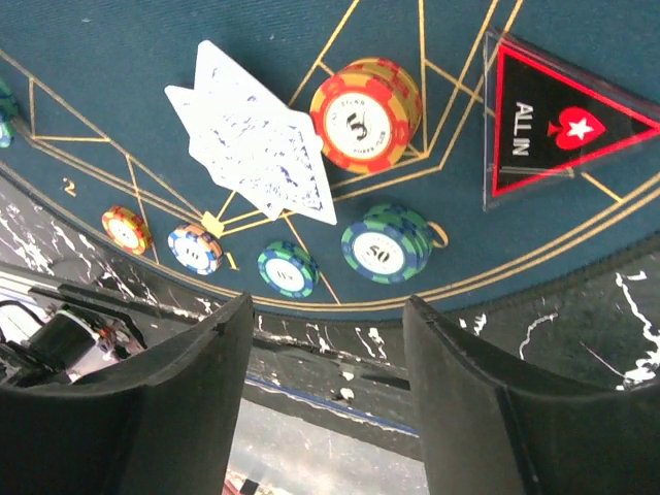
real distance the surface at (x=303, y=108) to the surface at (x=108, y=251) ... 27.6cm
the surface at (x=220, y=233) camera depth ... 27.6cm
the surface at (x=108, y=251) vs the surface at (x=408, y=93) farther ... the surface at (x=108, y=251)
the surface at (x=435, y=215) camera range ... 19.3cm
